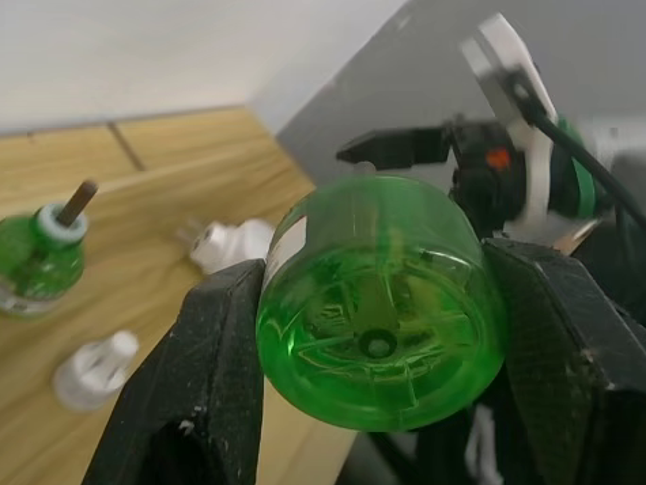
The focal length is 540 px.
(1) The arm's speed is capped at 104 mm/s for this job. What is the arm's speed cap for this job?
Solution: 104 mm/s
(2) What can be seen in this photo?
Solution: green bottles, white plastic pieces, a robot arm
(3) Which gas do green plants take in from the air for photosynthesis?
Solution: carbon dioxide
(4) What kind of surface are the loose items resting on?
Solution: a light wooden tabletop
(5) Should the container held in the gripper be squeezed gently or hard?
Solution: gently
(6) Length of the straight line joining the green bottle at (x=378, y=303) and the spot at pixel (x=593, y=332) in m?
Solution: ~0.035 meters
